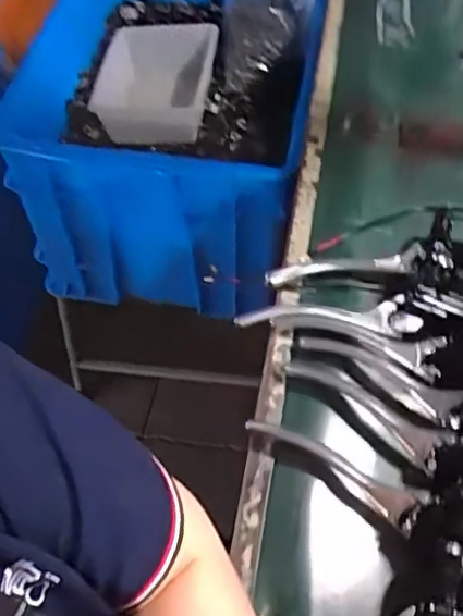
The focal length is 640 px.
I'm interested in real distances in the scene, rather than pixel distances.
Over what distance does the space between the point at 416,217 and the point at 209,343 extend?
0.635 m

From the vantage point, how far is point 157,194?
30.03 inches

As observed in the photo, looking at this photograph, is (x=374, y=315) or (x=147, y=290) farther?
(x=147, y=290)

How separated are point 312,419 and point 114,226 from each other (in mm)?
447

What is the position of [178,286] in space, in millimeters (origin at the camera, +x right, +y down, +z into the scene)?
(-76, -30, 921)

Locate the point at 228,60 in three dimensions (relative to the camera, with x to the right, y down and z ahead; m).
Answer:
(-0.005, -0.364, 0.972)

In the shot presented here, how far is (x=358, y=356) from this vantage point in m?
0.522

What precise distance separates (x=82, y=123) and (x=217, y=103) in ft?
0.687

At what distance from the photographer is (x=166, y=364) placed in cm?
127.7

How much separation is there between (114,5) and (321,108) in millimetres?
577

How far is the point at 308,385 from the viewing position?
511mm

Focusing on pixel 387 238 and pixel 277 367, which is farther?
pixel 387 238

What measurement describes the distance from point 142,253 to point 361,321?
417mm

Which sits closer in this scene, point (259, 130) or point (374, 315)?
point (374, 315)

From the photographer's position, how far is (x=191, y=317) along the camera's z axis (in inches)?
47.61

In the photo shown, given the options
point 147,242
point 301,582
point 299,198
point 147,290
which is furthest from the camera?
point 147,290

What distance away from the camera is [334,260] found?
577 mm

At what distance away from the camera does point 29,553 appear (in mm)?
245

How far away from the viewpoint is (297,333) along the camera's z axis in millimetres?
544

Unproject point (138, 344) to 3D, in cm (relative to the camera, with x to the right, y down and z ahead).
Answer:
(-18.4, 7.3, 127.7)

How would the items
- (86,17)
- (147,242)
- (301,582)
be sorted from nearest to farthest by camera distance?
1. (301,582)
2. (147,242)
3. (86,17)

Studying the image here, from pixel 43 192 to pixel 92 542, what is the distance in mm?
638

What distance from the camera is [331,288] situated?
567mm
